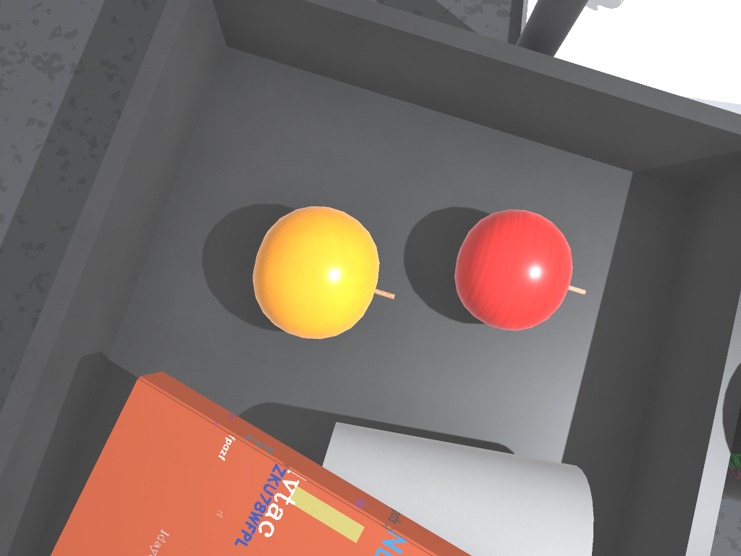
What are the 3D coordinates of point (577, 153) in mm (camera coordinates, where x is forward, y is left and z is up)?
(396, -118, 71)

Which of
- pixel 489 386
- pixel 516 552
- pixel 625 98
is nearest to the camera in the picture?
pixel 516 552

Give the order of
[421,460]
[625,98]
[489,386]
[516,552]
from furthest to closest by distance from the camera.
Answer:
1. [489,386]
2. [625,98]
3. [421,460]
4. [516,552]

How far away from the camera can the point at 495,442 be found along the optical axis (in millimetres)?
366

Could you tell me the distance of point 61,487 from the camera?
352 millimetres

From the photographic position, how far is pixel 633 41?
15.78 inches

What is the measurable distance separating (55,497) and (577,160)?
0.333m

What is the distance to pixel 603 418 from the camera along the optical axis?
0.371m

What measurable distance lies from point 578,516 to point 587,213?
0.579ft

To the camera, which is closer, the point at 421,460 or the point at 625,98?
the point at 421,460

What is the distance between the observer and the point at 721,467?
29.8cm

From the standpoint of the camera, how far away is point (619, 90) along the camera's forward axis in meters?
0.327

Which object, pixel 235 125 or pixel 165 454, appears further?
pixel 235 125

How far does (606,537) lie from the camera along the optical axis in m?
0.360

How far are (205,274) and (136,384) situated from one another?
0.354 ft

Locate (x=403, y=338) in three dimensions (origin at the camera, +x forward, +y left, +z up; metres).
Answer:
(0.374, -0.018, -0.032)

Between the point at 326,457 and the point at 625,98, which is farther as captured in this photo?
the point at 625,98

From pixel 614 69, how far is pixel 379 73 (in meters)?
0.137

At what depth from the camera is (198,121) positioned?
15.39 inches

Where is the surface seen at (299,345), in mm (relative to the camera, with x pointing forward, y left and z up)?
(371, 38, -36)

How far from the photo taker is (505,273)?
1.060ft

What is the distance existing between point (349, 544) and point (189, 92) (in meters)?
0.239

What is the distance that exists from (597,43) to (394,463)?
267 millimetres
